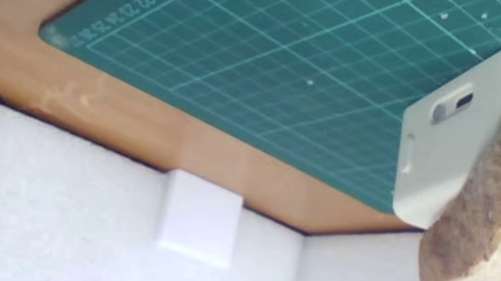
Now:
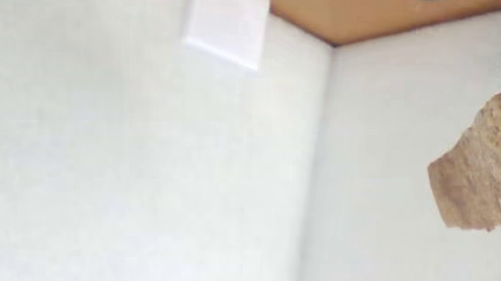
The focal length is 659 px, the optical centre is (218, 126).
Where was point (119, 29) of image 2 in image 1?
[95, 232]
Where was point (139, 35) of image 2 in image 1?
[114, 236]
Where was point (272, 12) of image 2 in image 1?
[245, 207]
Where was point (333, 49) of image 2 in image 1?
[304, 238]
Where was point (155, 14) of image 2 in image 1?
[131, 215]
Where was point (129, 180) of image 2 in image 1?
out of view
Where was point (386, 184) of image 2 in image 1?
out of view
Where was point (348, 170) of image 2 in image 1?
out of view
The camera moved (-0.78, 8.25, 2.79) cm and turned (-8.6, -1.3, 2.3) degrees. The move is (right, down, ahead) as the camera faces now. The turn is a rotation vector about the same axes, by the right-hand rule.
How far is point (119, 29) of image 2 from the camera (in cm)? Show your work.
In image 1: (95, 232)
Lens distortion: small
With the camera's turn undone = (95, 232) rotated by (8.6, 1.3, -2.3) degrees = (114, 136)
Disparity in y = 136 − 29 = 107 px
Pixels from centre = 136 − 126 = 10 px
Depth = (focal length × move down − pixels from centre × move ahead) / disparity = (659 × 8.25 − 10 × 2.79) / 107 = (5436.75 − 27.9) / 107 = 5408.85 / 107 = 50.6 cm
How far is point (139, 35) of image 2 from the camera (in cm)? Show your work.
In image 1: (114, 236)
Lens distortion: small
With the camera's turn undone = (114, 236) rotated by (8.6, 1.3, -2.3) degrees = (133, 140)
Disparity in y = 140 − 35 = 105 px
Pixels from centre = 140 − 126 = 14 px
Depth = (focal length × move down − pixels from centre × move ahead) / disparity = (659 × 8.25 − 14 × 2.79) / 105 = (5436.75 − 39.06) / 105 = 5397.69 / 105 = 51.4 cm
